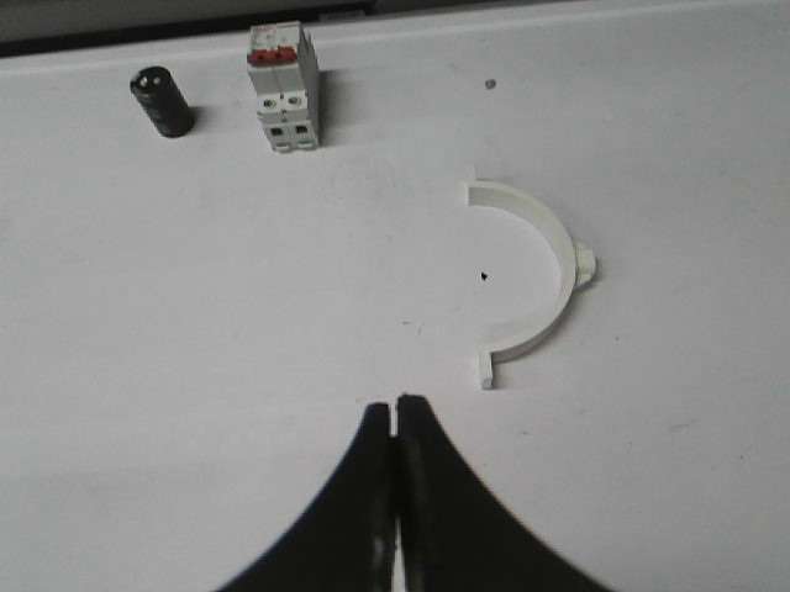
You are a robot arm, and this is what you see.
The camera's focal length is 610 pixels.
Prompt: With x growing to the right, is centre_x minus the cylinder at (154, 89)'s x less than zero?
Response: no

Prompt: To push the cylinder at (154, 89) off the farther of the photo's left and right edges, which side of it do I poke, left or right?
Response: left

